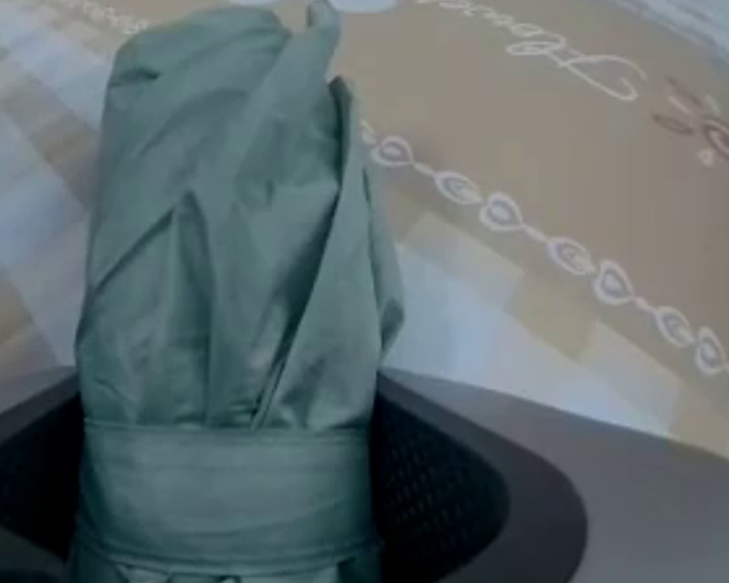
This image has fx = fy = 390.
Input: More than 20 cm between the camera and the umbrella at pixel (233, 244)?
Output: nope
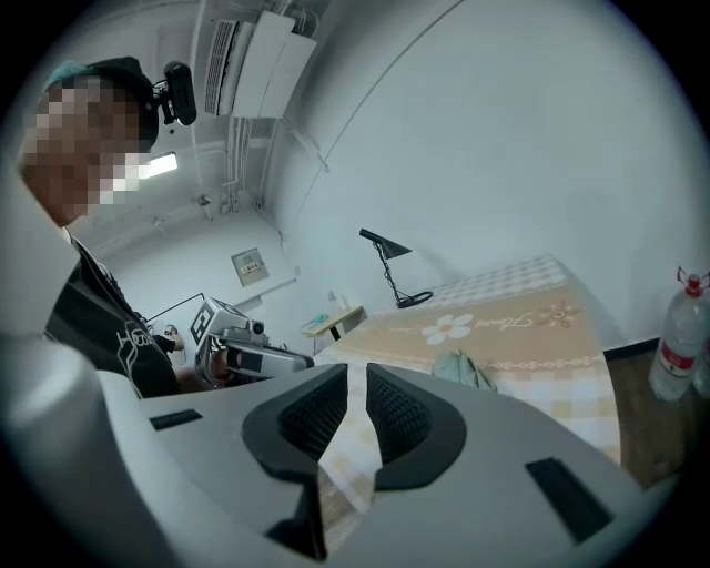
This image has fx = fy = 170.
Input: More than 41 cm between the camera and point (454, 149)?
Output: yep
